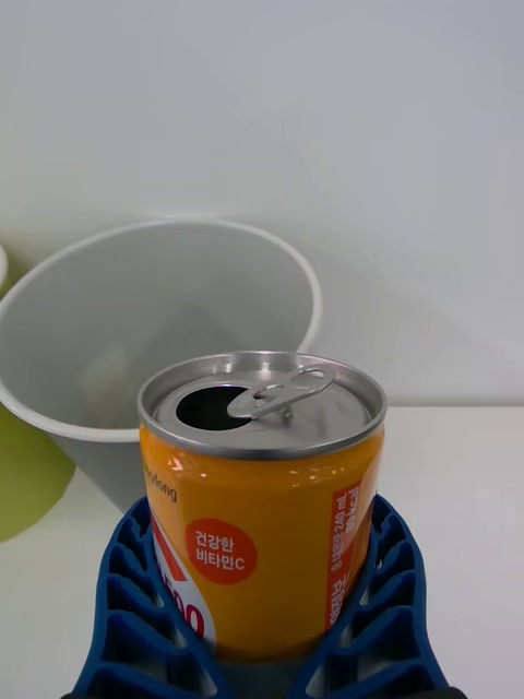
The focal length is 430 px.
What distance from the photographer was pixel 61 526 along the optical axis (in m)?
0.406

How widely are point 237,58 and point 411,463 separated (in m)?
0.382

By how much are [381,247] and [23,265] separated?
12.33 inches

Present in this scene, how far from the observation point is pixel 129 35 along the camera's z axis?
25.5 cm

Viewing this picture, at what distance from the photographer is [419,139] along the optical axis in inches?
11.37

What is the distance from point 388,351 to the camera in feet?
1.433

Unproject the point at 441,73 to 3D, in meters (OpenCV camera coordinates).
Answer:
(0.113, -0.172, 0.261)

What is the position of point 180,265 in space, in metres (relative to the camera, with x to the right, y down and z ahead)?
(-0.064, -0.073, 0.361)

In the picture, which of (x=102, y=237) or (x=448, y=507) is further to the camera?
(x=448, y=507)

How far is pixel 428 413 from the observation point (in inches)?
18.90

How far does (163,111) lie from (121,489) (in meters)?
0.250

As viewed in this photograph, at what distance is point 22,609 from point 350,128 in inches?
17.93

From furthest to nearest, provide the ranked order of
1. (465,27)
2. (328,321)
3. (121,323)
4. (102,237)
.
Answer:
(328,321) > (121,323) > (102,237) > (465,27)

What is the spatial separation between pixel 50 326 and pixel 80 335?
1.21 inches

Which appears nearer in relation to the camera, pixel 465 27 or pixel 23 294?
pixel 465 27

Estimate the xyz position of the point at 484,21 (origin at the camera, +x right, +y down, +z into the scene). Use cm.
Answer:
(12.9, -18.8, 24.2)

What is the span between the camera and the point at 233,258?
13.64 inches

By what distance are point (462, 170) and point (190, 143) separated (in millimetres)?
194

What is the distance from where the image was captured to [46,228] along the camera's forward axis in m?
0.356

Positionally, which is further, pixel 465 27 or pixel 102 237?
pixel 102 237

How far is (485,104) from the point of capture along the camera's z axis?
0.890 ft

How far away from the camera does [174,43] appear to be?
0.257 meters

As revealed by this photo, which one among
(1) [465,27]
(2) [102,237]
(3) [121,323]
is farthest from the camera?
(3) [121,323]
